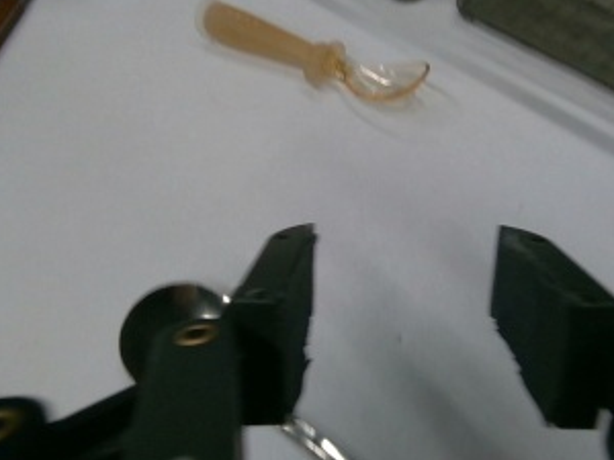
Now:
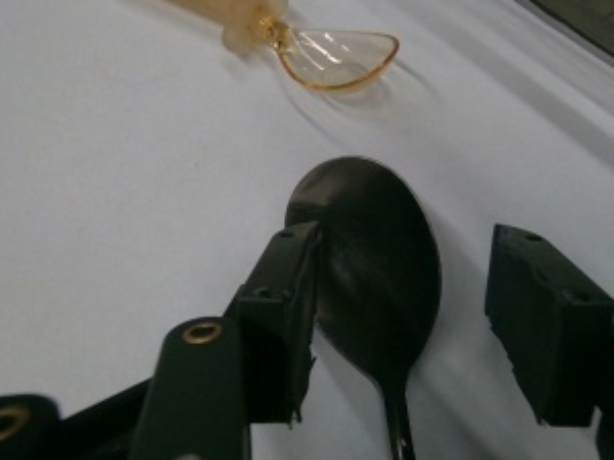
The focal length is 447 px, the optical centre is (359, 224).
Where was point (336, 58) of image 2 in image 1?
[385, 81]
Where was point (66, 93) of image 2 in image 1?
[192, 117]
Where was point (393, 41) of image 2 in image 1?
[426, 66]
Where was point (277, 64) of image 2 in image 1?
[342, 89]
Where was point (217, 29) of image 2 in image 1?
[299, 72]
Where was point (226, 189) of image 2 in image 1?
[317, 169]
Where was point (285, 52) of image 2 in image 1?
[349, 79]
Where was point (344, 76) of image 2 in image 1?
[391, 94]
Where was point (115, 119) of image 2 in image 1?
[230, 131]
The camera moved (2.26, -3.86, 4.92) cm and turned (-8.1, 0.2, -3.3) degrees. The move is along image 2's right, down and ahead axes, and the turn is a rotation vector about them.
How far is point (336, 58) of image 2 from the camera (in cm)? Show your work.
In image 1: (385, 81)
Lens distortion: small
Without the rotation = (385, 81) rotated by (8.1, -0.2, 3.3) degrees = (395, 9)
Shift in x = 395 − 336 = 59 px
Pixels from centre = 395 − 359 = 36 px
Depth = (focal length × move right − pixels from centre × move ahead) ÷ shift = (447 × 2.26 − 36 × 4.92) ÷ 59 = (1010.22 − 177.12) ÷ 59 = 833.1 ÷ 59 = 14.1 cm
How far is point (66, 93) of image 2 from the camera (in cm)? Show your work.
In image 1: (192, 117)
Lens distortion: small
Without the rotation = (192, 117) rotated by (8.1, -0.2, 3.3) degrees = (191, 37)
Shift in x = 191 − 66 = 125 px
Pixels from centre = 191 − 359 = -168 px
Depth = (focal length × move right − pixels from centre × move ahead) ÷ shift = (447 × 2.26 − (-168) × 4.92) ÷ 125 = (1010.22 − (-826.56)) ÷ 125 = 1836.78 ÷ 125 = 14.7 cm
